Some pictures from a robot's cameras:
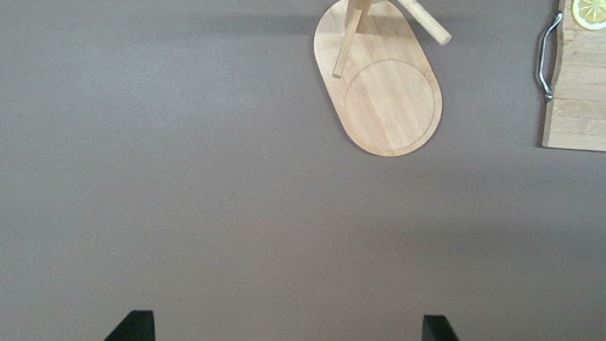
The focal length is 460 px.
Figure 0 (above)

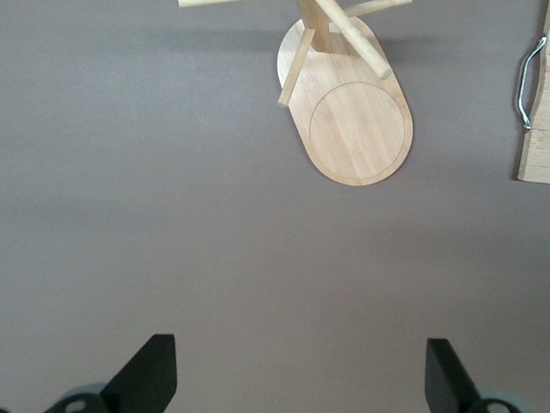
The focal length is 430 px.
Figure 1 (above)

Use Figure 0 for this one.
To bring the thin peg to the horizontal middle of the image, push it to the left.
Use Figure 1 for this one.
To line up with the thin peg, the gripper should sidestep right.
